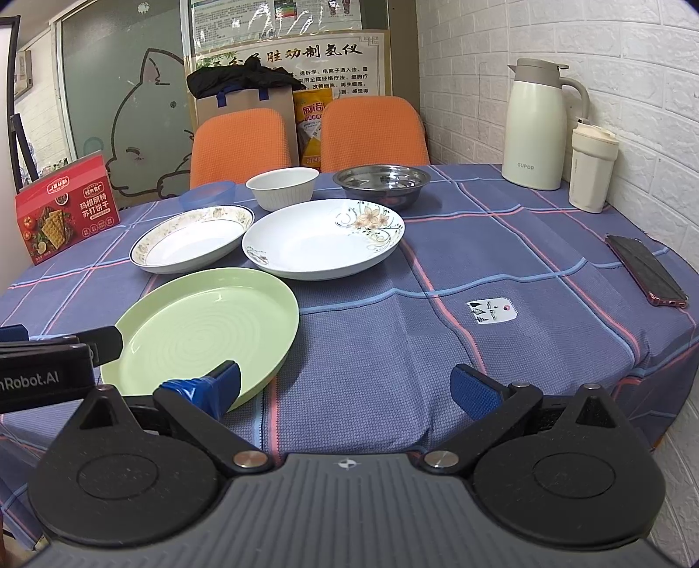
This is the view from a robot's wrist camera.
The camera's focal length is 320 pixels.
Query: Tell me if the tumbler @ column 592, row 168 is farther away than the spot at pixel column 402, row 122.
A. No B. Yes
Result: A. No
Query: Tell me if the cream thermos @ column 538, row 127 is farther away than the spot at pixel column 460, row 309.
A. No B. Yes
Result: B. Yes
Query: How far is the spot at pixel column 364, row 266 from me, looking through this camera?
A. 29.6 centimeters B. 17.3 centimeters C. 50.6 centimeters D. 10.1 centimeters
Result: A. 29.6 centimeters
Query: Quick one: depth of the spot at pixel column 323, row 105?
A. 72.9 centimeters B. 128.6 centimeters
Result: B. 128.6 centimeters
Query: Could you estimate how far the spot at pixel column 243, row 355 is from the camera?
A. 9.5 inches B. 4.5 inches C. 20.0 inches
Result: A. 9.5 inches
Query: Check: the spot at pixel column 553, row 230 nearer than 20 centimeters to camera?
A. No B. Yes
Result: A. No
